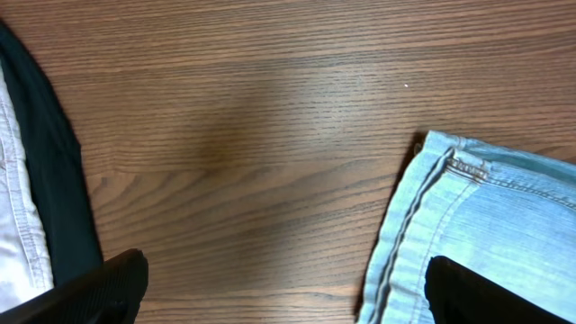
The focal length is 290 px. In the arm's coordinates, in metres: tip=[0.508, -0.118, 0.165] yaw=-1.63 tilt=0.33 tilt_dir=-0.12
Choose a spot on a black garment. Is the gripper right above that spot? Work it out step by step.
Black garment: at (49, 139)
Spot straight below the gripper: (283, 176)
Offset right in the picture ≈ -0.202 m
Offset up in the picture ≈ 0.031 m
Picture right, in the arm's axes = (cos(yaw), sin(yaw)) = (cos(-1.63), sin(-1.63)) = (-0.059, -0.998)
Picture up, in the arm's axes = (-sin(yaw), cos(yaw)) = (0.998, -0.059)
Move = offset right * picture right + offset up * picture up = -0.202 * (-0.059, -0.998) + 0.031 * (0.998, -0.059) = (0.043, 0.200) m
Goal = tip + move = (0.508, -0.118) + (0.043, 0.200) = (0.551, 0.082) m
Distance to move = sqrt(0.043^2 + 0.200^2) = 0.205 m
Lined up (within 0.02 m)? 0.205 >= 0.02, so no
